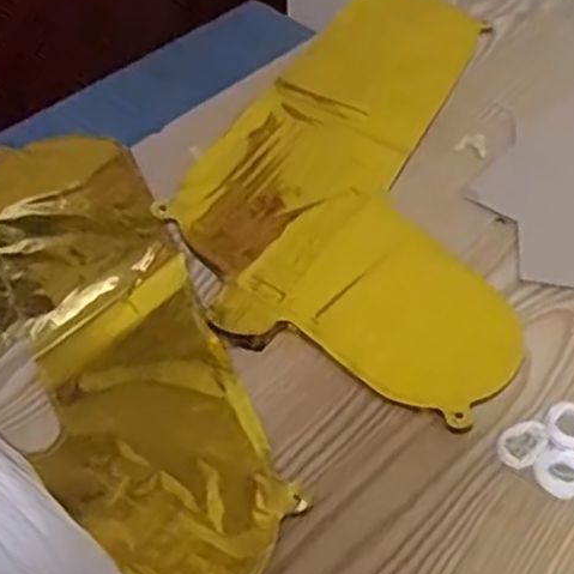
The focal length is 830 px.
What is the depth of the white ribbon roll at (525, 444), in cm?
43.9
